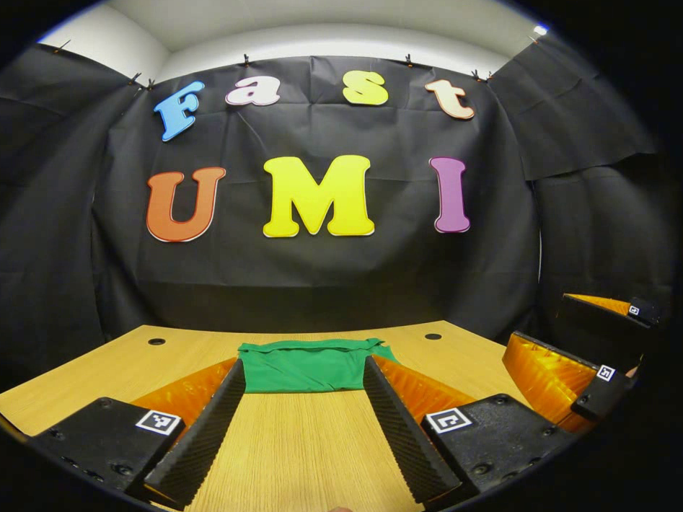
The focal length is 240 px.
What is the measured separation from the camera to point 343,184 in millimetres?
701

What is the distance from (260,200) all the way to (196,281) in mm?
349

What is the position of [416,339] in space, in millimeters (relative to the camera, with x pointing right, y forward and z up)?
(221, 600, -267)

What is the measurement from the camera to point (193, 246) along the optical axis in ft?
1.990

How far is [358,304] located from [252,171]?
58.7cm

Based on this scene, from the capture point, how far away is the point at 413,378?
10.3 cm

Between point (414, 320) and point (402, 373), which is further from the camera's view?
point (414, 320)

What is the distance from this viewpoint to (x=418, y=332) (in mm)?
656

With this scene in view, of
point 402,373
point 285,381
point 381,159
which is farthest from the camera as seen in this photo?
point 381,159

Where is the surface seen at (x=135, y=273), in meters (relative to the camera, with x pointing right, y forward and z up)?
(-0.693, 0.554, -0.069)

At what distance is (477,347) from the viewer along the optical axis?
49.3 cm

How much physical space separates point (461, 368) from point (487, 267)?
48.9 cm

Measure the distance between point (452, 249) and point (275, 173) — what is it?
67.0cm

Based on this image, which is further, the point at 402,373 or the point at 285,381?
the point at 285,381

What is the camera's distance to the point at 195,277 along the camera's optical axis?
602 millimetres

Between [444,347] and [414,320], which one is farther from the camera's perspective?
[414,320]

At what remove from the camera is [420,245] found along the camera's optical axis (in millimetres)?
750

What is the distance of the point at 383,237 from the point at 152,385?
2.479 ft

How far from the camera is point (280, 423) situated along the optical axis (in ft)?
0.798

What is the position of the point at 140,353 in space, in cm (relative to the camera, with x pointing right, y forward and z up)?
(-49.0, 36.3, -28.5)

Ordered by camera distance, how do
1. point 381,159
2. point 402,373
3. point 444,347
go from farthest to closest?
point 381,159 > point 444,347 > point 402,373

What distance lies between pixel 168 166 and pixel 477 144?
3.989ft

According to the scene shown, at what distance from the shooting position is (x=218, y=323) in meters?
0.619
